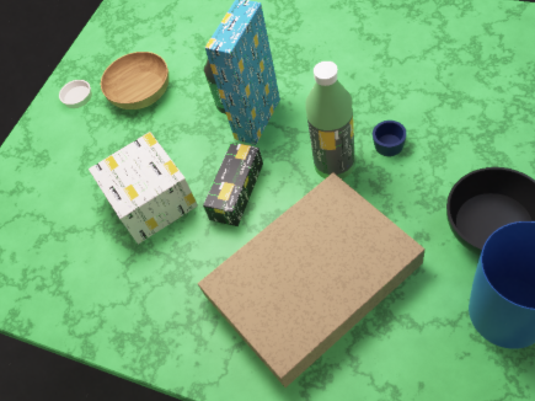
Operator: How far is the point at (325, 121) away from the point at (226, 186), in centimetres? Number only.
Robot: 18.4
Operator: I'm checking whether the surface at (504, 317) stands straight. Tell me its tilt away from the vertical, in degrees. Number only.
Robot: 1
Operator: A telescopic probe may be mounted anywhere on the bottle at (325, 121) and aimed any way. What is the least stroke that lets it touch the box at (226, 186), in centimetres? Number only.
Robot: 8.1
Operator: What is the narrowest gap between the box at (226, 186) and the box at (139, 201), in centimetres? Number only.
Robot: 2.7
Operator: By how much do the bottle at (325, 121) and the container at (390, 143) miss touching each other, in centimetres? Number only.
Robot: 3.2
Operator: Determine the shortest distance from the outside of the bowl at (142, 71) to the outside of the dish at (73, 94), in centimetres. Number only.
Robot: 3.6
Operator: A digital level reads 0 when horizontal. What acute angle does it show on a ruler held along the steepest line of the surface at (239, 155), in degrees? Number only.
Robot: 0
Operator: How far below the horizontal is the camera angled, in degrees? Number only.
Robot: 57
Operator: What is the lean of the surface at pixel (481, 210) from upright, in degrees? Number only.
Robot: 90
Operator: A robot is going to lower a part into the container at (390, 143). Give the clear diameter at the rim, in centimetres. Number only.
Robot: 4.2
